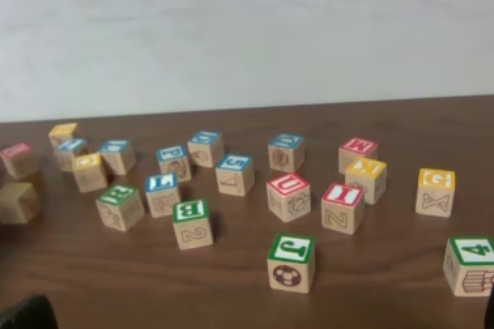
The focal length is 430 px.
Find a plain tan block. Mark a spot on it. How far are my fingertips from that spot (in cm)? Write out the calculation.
Where the fingertips would meet: at (260, 328), depth ≈ 9.5 cm
Plain tan block: at (17, 205), depth ≈ 41.4 cm
Ahead = object depth - fingertip depth = 41.4 - 9.5 = 31.9 cm
Right of the fingertips ≈ -23.9 cm
Down from the fingertips ≈ -0.3 cm
Total distance = √(ahead² + right² + down²) = √(31.9² + (-23.9)² + (-0.3)²) = 39.9 cm
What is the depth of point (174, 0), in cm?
55.6
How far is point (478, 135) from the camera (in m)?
0.495
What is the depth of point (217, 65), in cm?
59.8
